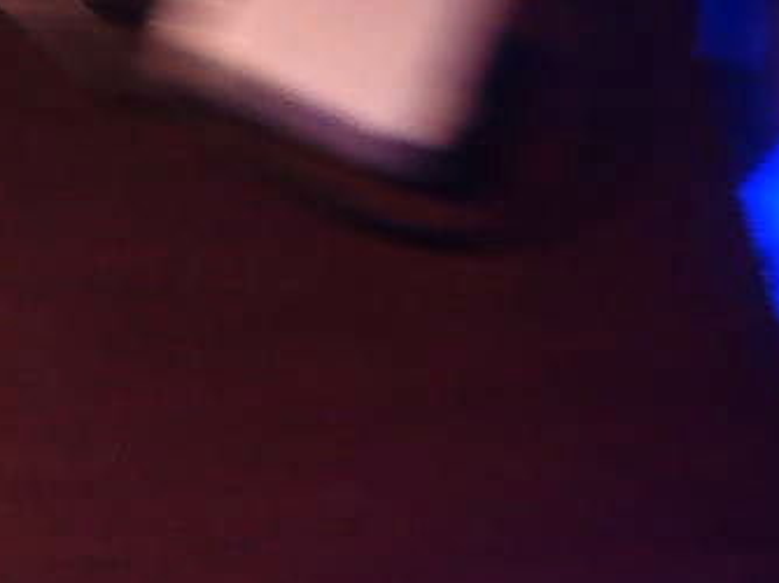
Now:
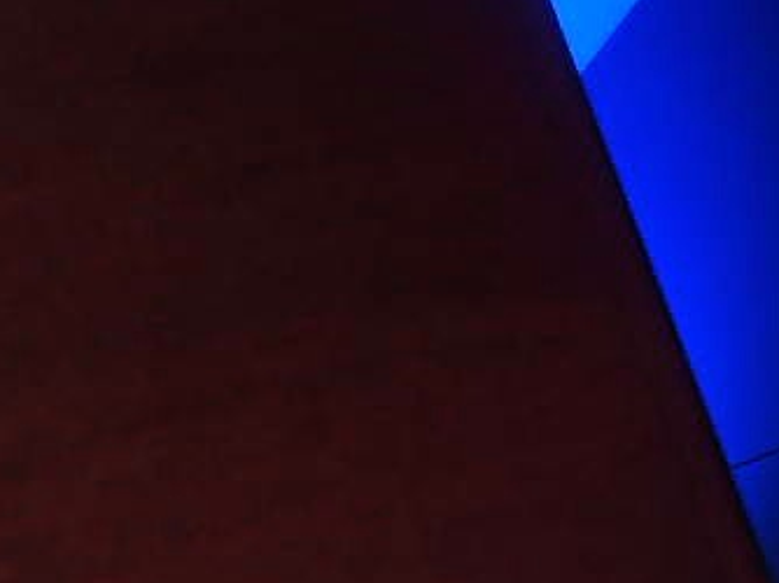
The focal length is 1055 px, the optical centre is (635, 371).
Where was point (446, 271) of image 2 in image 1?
[712, 520]
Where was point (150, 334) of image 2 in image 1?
[532, 547]
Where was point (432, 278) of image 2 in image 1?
[702, 524]
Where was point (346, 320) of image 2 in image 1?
[648, 549]
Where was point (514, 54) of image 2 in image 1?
[759, 373]
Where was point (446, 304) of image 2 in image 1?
[711, 543]
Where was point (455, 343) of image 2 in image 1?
[716, 572]
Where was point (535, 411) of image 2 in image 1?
out of view
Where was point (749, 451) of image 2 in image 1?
out of view
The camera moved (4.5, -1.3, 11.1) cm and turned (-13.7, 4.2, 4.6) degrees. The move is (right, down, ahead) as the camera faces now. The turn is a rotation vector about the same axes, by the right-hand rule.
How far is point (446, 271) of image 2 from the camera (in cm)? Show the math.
Same point in image 1: (712, 520)
Lens distortion: small
Corrected for the turn = (712, 520) rotated by (13.7, -4.2, -4.6) degrees = (636, 263)
Parallax in x = 636 - 446 = 190 px
Pixels from centre = 636 - 635 = 1 px
Depth = (focal length * move right - pixels from centre * move ahead) / parallax = (1055 * 4.5 - 1 * 11.1) / 190 = (4747.5 - 11.1) / 190 = 4736.4 / 190 = 24.9 cm
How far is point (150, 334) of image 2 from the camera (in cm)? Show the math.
Same point in image 1: (532, 547)
Lens distortion: small
Corrected for the turn = (532, 547) rotated by (13.7, -4.2, -4.6) degrees = (459, 304)
Parallax in x = 459 - 150 = 309 px
Pixels from centre = 459 - 635 = -176 px
Depth = (focal length * move right - pixels from centre * move ahead) / parallax = (1055 * 4.5 - (-176) * 11.1) / 309 = (4747.5 - (-1953.6)) / 309 = 6701.1 / 309 = 21.7 cm
